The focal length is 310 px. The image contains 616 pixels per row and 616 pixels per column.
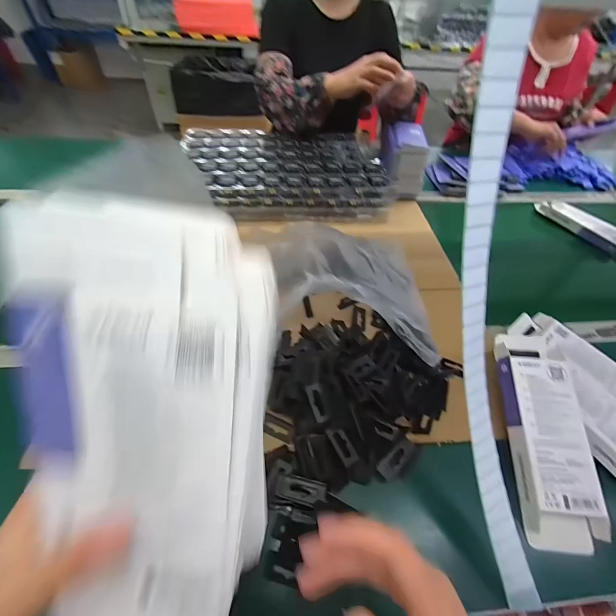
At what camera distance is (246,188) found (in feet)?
2.126

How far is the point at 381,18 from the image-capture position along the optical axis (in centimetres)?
87.2

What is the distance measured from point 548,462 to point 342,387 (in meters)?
0.242

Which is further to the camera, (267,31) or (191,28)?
(191,28)

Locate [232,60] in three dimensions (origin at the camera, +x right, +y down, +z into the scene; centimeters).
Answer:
(-54.5, -178.4, 221.7)

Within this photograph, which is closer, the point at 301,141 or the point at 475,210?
the point at 475,210

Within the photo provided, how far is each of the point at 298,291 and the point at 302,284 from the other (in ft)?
0.045

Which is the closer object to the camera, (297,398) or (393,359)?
(297,398)

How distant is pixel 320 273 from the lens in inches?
15.87

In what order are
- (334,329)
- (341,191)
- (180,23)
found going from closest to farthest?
(334,329)
(341,191)
(180,23)

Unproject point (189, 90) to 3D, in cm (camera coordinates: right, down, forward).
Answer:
(-74.5, -136.9, 193.6)

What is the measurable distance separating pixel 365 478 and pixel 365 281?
0.242m

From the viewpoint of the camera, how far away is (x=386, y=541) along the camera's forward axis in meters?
0.181

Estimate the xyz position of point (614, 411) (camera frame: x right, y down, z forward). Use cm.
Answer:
(40.2, 13.6, 40.3)

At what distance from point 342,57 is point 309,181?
0.572 meters

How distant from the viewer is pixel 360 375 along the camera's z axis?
41.7cm

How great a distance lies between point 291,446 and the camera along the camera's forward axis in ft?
1.235

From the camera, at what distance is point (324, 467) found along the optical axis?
360 millimetres

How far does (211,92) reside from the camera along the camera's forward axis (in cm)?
191.5

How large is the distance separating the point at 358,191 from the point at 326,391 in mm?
468

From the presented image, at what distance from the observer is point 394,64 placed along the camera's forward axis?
62.4 cm

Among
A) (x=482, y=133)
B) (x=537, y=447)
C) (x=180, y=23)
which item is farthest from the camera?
(x=180, y=23)

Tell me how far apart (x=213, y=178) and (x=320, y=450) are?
57.1cm
